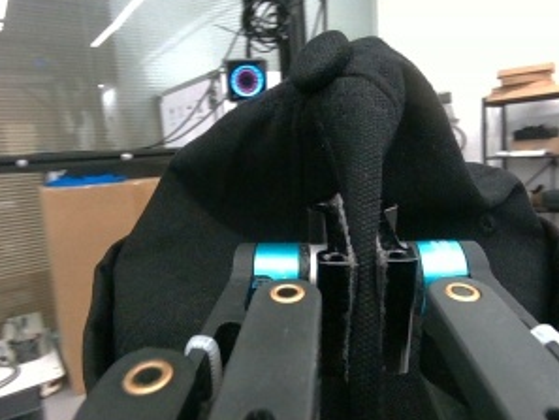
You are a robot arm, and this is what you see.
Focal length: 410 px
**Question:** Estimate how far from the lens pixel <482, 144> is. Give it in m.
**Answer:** 3.03 meters

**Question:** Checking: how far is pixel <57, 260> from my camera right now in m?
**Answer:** 1.67 meters

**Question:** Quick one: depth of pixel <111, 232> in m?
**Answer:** 1.75 meters

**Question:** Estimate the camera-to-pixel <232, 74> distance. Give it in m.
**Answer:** 1.23 meters

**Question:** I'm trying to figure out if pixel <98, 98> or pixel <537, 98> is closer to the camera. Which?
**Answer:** pixel <98, 98>

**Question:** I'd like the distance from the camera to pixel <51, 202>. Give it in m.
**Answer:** 1.65 meters

